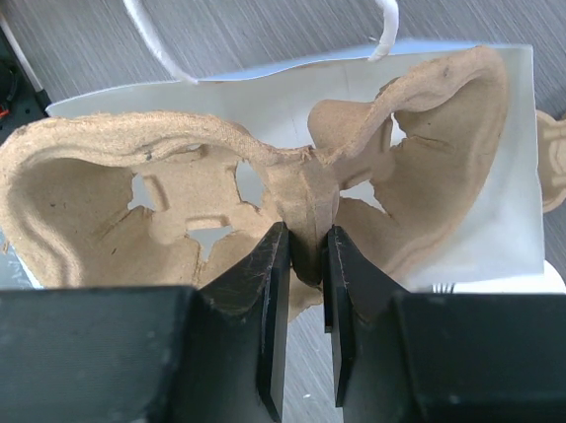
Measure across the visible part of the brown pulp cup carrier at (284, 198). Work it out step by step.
Physical size ≈ 18.7 cm
Opposite edges: (13, 244), (490, 164)
Size in pixels = √((490 - 13)² + (244 - 164)²) = 484 px
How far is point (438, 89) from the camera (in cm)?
13.0
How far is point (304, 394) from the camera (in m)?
0.44
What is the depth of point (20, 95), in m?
0.47
